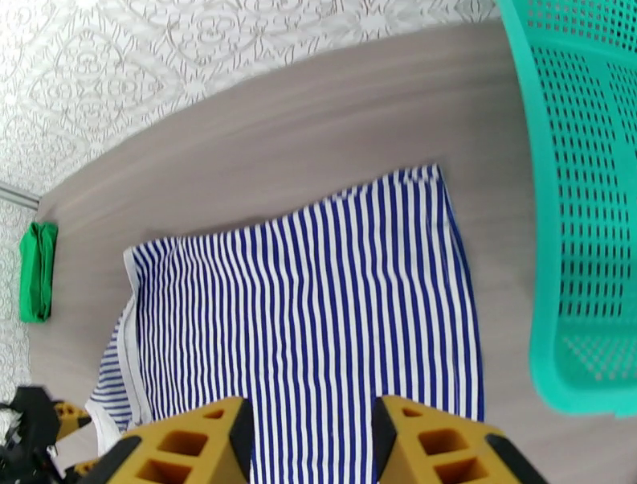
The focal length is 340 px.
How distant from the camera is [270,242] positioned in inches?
11.74

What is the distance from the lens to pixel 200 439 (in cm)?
6.7

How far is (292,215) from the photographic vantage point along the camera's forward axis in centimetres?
29.5

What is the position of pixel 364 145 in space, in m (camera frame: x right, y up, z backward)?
(0.040, 0.085, -0.287)

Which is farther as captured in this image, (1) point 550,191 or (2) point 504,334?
(2) point 504,334

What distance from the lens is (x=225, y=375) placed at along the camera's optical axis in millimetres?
288

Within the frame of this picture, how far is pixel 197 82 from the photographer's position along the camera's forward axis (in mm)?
386

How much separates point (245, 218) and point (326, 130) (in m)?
0.112

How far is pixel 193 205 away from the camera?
0.347 metres

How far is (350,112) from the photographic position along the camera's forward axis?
0.300 metres

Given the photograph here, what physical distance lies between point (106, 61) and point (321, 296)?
0.382m

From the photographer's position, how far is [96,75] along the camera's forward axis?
325 millimetres

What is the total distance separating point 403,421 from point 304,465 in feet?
0.749

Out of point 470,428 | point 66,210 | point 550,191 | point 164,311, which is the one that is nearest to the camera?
point 470,428

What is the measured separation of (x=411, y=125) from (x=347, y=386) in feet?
0.733

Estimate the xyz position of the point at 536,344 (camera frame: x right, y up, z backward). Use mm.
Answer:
(96, -45, -120)

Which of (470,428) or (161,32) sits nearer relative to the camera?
(470,428)

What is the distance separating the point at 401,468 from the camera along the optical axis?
60 mm

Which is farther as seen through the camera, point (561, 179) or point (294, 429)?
point (294, 429)

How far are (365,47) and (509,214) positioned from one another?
22.6cm

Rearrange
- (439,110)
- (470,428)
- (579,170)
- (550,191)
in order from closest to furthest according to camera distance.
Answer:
(470,428)
(550,191)
(579,170)
(439,110)

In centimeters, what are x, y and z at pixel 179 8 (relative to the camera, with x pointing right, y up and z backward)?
(-14.6, 24.5, -26.3)

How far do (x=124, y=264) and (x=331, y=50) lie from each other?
0.359 metres
